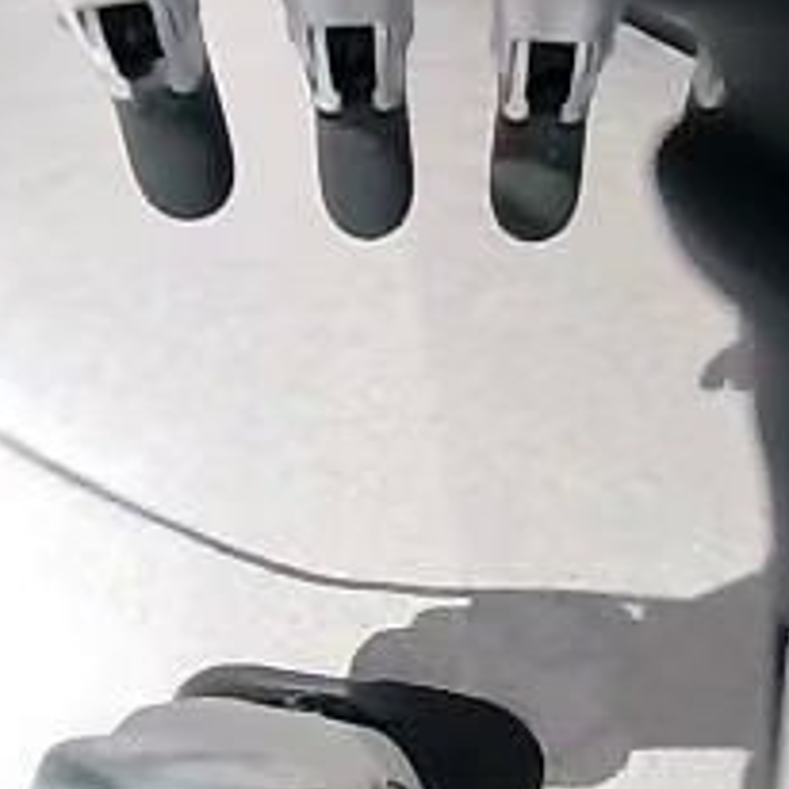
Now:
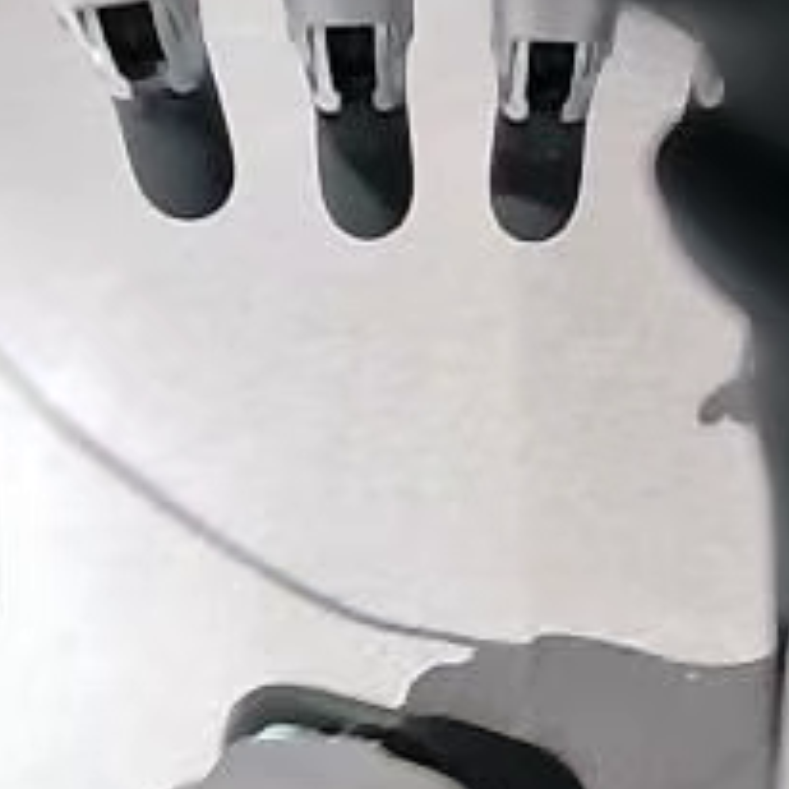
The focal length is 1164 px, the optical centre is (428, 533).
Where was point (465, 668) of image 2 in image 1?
[412, 631]
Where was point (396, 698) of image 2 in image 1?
[339, 665]
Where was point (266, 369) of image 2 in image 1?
[166, 364]
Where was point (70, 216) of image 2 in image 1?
out of view
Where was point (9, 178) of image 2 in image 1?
out of view
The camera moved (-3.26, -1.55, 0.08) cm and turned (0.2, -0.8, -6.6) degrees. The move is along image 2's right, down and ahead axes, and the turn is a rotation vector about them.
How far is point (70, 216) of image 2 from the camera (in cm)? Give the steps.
Match in image 1: out of view, so can't triangulate
Depth ~ 61.8 cm
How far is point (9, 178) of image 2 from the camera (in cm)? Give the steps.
Match in image 1: out of view, so can't triangulate
Depth ~ 61.6 cm
